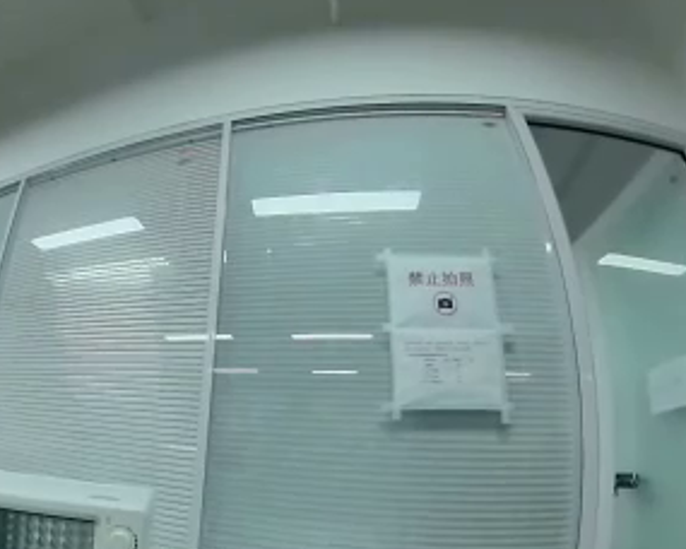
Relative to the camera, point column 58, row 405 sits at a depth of 0.893 m.
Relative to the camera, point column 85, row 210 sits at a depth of 1.275 m.
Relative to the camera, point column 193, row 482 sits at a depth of 0.819 m.
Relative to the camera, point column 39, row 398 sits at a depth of 0.899 m.
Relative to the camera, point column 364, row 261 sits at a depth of 1.152 m.
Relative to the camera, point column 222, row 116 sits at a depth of 1.429 m.
